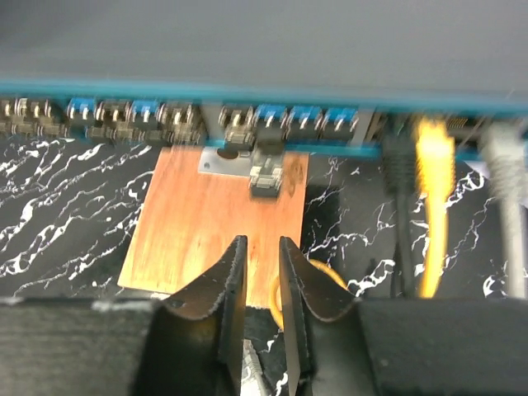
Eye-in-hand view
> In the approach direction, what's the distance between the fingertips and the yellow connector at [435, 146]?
18 millimetres
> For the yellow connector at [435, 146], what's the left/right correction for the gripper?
right 69 millimetres
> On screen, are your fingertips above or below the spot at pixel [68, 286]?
above
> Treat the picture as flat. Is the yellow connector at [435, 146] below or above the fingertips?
above
